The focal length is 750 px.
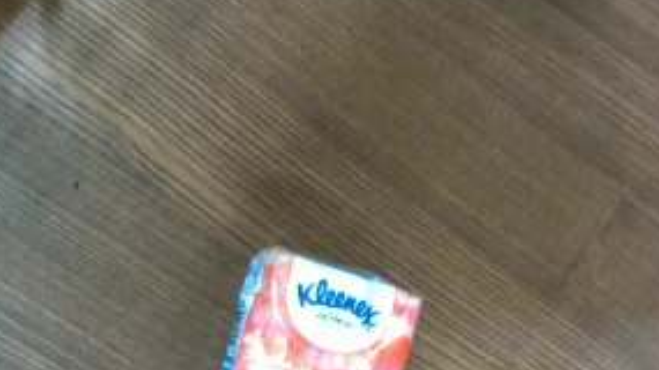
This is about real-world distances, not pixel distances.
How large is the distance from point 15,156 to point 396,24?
5.68 inches

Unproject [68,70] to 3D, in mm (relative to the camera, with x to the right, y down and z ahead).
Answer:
(-89, -39, 249)

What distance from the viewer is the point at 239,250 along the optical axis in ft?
0.851

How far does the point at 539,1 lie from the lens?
0.304 m

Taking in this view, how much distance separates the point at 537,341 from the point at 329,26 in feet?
0.454

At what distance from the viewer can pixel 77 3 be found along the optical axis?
0.828 ft

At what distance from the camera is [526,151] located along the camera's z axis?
0.295 meters

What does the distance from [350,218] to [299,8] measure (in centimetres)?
7.8

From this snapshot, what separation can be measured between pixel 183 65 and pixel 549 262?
0.153 m

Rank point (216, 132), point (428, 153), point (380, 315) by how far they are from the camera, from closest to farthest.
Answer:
1. point (380, 315)
2. point (216, 132)
3. point (428, 153)

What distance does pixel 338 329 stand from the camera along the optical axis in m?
0.236

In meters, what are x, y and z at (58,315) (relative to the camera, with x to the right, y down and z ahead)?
(-0.091, 0.044, 0.239)

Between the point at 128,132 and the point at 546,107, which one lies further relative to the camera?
the point at 546,107

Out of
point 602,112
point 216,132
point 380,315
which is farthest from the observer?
point 602,112

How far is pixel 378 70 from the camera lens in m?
0.282

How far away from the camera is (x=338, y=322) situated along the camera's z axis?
0.237 meters

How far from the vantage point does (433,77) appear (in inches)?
11.32

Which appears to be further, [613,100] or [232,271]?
[613,100]

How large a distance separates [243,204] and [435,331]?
8.4 cm

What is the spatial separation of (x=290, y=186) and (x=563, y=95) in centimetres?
11.2

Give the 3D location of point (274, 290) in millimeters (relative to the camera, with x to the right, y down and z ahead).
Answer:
(-18, 33, 234)

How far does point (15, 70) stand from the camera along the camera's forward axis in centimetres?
24.4
